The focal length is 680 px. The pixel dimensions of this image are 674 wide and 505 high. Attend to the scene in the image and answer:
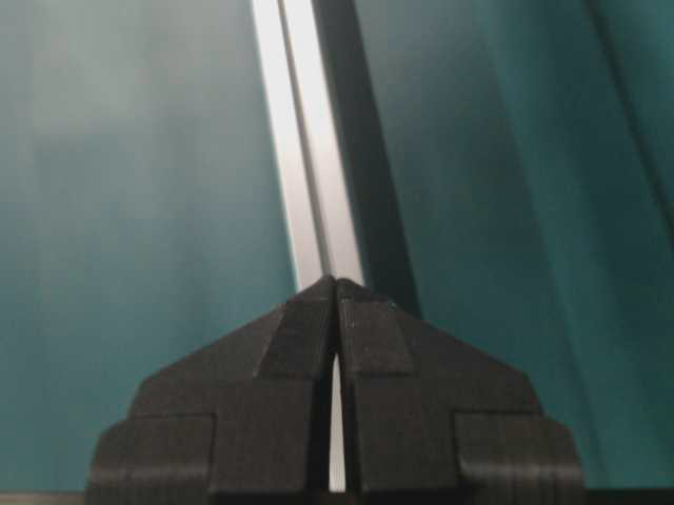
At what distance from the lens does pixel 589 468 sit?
315mm

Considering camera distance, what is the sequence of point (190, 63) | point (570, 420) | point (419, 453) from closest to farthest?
point (419, 453) < point (570, 420) < point (190, 63)

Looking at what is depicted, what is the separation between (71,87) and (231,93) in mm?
98

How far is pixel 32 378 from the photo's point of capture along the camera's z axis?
1.161ft

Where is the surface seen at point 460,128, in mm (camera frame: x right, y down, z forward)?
(69, -72, 370)

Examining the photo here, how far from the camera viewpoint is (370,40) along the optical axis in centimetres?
38.9

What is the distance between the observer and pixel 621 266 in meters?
0.337

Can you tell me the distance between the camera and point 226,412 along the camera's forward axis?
0.082m

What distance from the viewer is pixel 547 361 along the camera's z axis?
0.330 m

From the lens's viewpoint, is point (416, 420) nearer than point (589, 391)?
Yes

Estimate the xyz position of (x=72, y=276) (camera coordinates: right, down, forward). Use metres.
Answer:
(-0.141, 0.007, 0.371)

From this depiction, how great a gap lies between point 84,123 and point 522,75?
250 millimetres

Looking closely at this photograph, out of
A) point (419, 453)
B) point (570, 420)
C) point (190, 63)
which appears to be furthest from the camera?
point (190, 63)

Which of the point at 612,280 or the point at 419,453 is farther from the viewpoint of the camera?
the point at 612,280

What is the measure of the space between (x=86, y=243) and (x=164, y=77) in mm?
107

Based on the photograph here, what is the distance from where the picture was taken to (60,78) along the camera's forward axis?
0.408m

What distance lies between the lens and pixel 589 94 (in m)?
0.365

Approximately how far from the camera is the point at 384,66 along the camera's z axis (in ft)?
1.258

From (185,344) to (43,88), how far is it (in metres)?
0.182

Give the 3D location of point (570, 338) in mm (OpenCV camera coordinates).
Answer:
(115, 37, 331)

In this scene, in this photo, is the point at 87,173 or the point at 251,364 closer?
the point at 251,364

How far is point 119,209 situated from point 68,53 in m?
0.109

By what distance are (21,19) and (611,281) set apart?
377 millimetres
